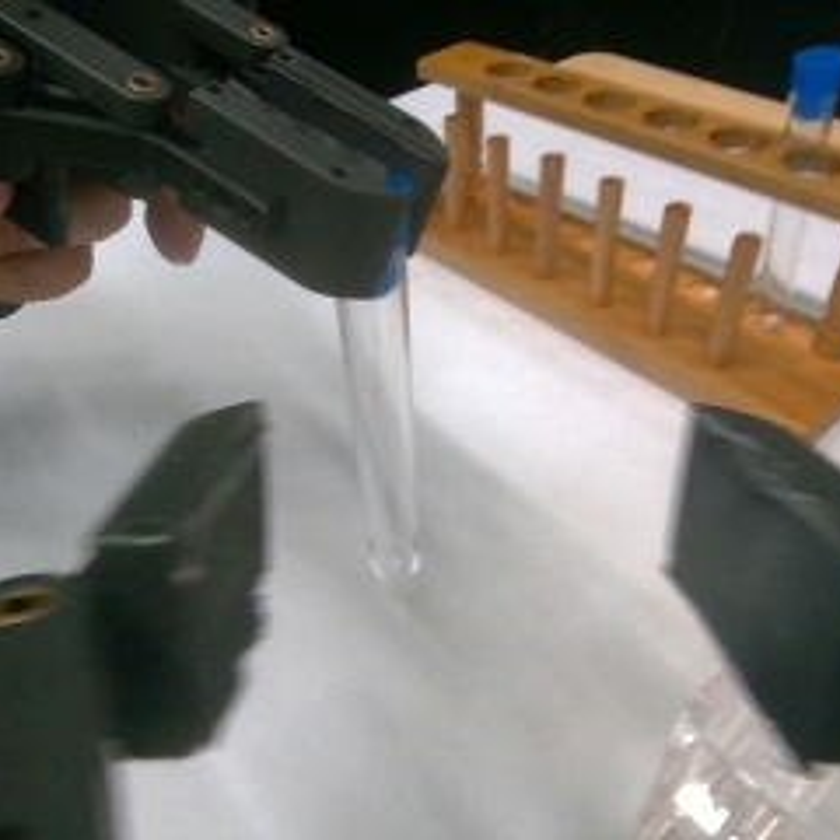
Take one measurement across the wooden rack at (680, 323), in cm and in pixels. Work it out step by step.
Real size ≈ 10.4 cm
Opposite edges: (618, 358), (698, 111)
Apparent size = √((698 - 618)² + (358 - 111)²) = 260 px
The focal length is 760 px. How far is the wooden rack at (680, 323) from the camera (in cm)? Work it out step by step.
Distance from the camera = focal length × real size / apparent size = 760 × 10.4 / 260 = 30.4 cm
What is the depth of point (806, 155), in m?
0.28
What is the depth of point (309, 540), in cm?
27.1
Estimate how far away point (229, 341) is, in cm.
36.2
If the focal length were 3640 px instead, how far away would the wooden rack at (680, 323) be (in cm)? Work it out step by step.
Distance from the camera = focal length × real size / apparent size = 3640 × 10.4 / 260 = 145.6 cm
